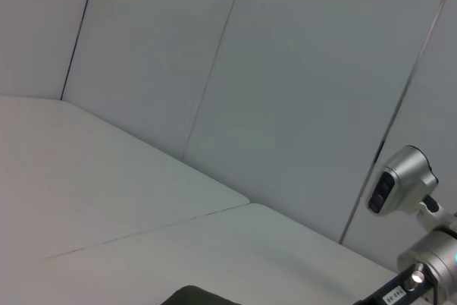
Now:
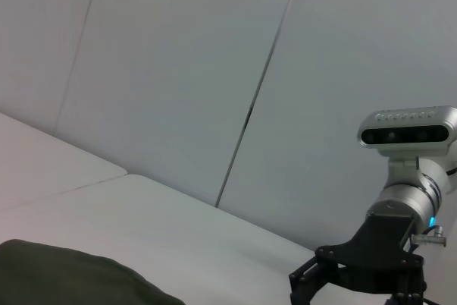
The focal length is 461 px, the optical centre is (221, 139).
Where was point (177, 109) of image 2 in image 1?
[302, 141]
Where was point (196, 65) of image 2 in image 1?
[324, 97]
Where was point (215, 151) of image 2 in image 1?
[341, 185]
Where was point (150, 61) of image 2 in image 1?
[277, 92]
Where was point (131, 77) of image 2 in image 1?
[257, 107]
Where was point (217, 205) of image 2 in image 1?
[341, 242]
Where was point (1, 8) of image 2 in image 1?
[142, 43]
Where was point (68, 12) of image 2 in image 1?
[201, 46]
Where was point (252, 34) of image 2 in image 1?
[386, 66]
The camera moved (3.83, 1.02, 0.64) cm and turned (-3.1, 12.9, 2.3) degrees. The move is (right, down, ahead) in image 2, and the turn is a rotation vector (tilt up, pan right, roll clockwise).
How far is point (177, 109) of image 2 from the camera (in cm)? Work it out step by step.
Match in image 1: (302, 141)
Lens distortion: small
Corrected for the turn = (302, 141) rotated by (3.1, -12.9, -2.3) degrees = (197, 115)
Parallax in x = 197 − 177 = 20 px
Pixels from centre = 197 − 221 = -24 px
Depth = (focal length × move right − pixels from centre × move ahead) / parallax = (461 × 3.83 − (-24) × 0.64) / 20 = (1765.63 − (-15.36)) / 20 = 1780.99 / 20 = 89.0 cm
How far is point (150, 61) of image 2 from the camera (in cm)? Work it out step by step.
Match in image 1: (277, 92)
Lens distortion: small
Corrected for the turn = (277, 92) rotated by (3.1, -12.9, -2.3) degrees = (170, 66)
Parallax in x = 170 − 150 = 20 px
Pixels from centre = 170 − 221 = -51 px
Depth = (focal length × move right − pixels from centre × move ahead) / parallax = (461 × 3.83 − (-51) × 0.64) / 20 = (1765.63 − (-32.64)) / 20 = 1798.27 / 20 = 89.9 cm
